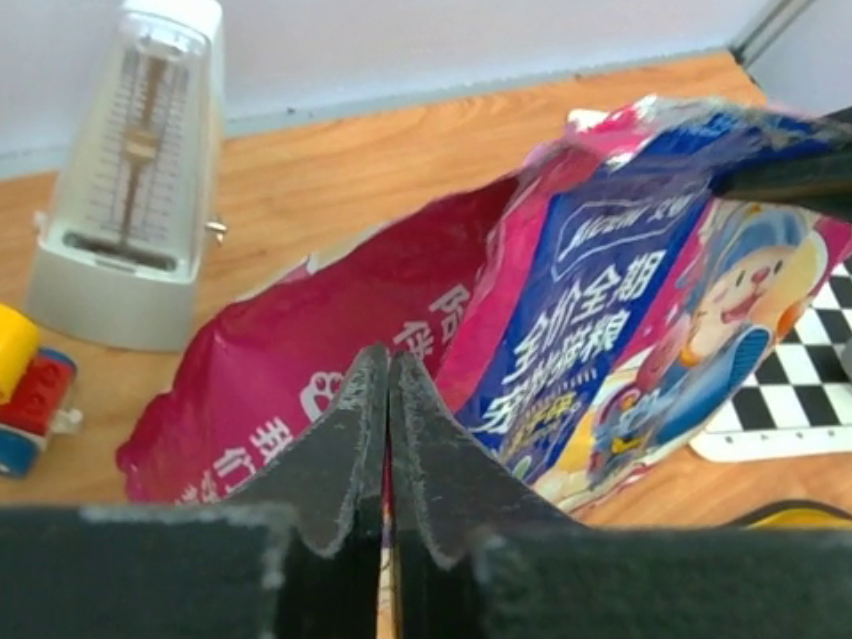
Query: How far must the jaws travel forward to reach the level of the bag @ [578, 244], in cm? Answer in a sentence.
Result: Projected onto the approach axis, the distance from the fingertips to the bag @ [578, 244] comes to 4.2 cm.
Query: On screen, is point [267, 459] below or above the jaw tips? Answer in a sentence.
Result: In the image, point [267, 459] is below the jaw tips.
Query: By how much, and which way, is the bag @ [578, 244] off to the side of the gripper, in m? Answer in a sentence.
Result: The lateral move that lines the hand up with the bag @ [578, 244] is 0.045 m to the right.
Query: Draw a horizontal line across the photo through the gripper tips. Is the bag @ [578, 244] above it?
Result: Yes.
